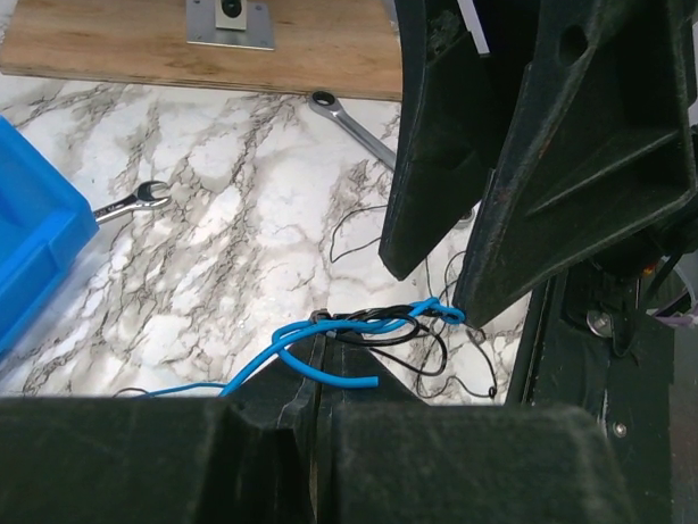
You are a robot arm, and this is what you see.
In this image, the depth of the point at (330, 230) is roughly 416 millimetres.
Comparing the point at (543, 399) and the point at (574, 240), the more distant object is the point at (543, 399).
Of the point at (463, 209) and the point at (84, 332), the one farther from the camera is the point at (84, 332).
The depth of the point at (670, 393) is 391 millimetres.
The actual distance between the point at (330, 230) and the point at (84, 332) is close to 214 millimetres.
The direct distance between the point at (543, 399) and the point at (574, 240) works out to 271 millimetres.
